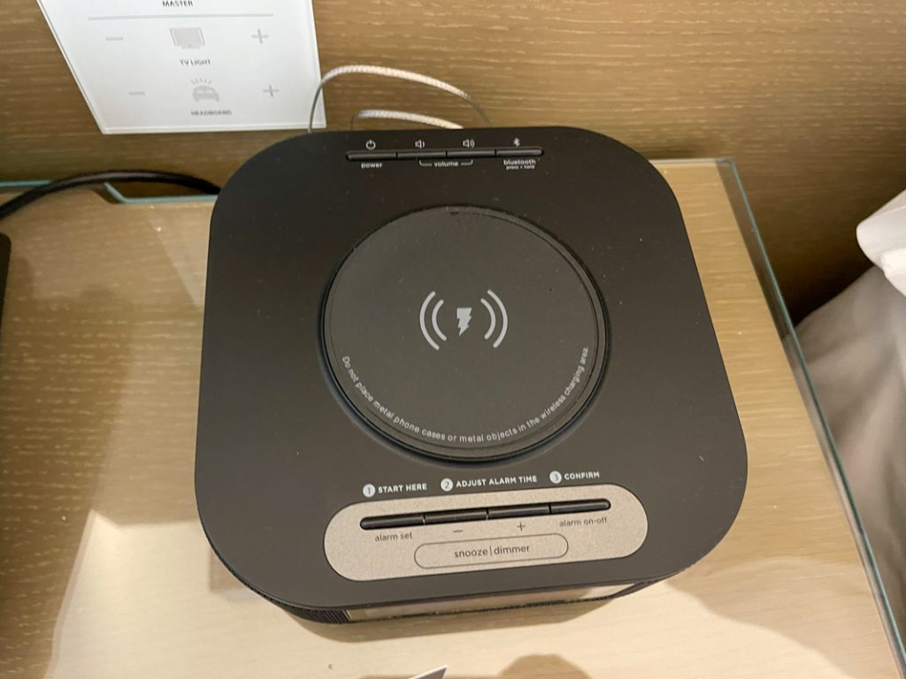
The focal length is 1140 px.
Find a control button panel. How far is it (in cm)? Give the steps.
Position in the image: (485, 530)
Endpoints: (325, 544), (645, 517)
Size in pixels = sqrt((645 - 325)^2 + (544 - 517)^2) = 321 px
Actual size ≈ 9.6 cm
Distance = focal length * actual size / size in pixels = 1140 * 9.6 / 321 = 34.1 cm
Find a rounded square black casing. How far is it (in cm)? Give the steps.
Position in the image: (336, 453)
Endpoints: (204, 363), (717, 359)
Size in pixels = sqrt((717 - 204)^2 + (363 - 359)^2) = 513 px
Actual size ≈ 16.2 cm
Distance = focal length * actual size / size in pixels = 1140 * 16.2 / 513 = 36.0 cm
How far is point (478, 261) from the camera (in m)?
0.38
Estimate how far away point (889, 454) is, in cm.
45.0
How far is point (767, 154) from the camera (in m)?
0.50
